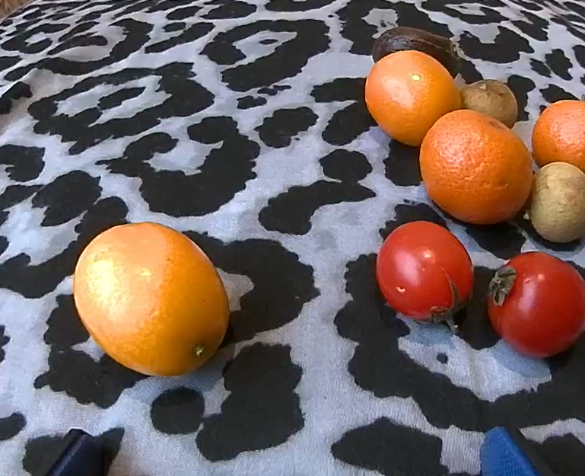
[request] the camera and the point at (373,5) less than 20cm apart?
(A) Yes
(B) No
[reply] (B) No
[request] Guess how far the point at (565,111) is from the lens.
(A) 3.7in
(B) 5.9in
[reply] (B) 5.9in
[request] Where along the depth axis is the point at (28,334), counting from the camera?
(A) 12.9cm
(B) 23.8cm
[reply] (A) 12.9cm
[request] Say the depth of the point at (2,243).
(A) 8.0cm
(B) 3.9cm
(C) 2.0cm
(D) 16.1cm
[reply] (D) 16.1cm
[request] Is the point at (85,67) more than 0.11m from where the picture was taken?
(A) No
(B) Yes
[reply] (B) Yes
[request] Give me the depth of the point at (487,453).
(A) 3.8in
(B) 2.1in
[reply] (A) 3.8in
